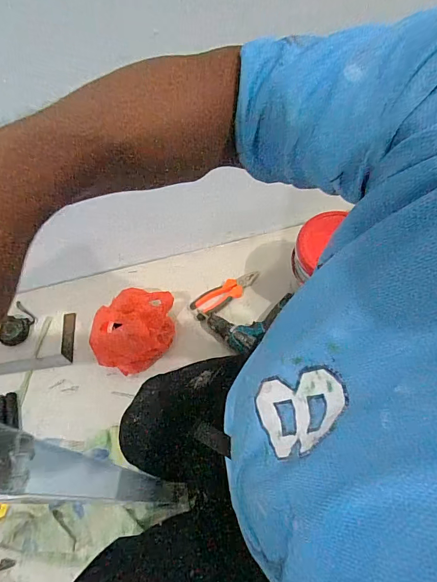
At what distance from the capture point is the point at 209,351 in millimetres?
872

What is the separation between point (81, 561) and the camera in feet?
2.240

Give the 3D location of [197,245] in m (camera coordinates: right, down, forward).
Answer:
(-0.057, -0.126, 1.012)

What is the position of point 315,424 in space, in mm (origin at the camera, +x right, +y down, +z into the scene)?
(65, 89, 242)

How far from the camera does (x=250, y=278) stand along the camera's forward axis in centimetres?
94.6

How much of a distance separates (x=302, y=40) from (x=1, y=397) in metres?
0.886

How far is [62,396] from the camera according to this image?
84.7cm

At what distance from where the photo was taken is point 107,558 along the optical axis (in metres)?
0.512

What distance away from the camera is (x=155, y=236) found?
103.1 centimetres

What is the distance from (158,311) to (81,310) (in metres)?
0.222

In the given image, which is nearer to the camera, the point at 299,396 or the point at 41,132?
the point at 41,132

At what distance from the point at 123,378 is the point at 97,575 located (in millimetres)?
414

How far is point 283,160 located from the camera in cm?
28.6

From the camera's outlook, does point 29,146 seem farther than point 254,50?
No

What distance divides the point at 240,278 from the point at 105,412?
456 millimetres

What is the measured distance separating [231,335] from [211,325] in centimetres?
6.3

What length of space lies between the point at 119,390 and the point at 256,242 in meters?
0.517

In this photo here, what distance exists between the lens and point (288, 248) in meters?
0.960

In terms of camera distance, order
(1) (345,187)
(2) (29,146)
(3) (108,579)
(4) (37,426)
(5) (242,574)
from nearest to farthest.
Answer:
(2) (29,146)
(1) (345,187)
(5) (242,574)
(3) (108,579)
(4) (37,426)

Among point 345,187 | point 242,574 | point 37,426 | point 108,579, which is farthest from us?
point 37,426

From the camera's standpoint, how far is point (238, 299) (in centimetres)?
93.1

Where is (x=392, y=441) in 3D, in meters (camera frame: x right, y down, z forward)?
(0.094, 0.081, 0.195)
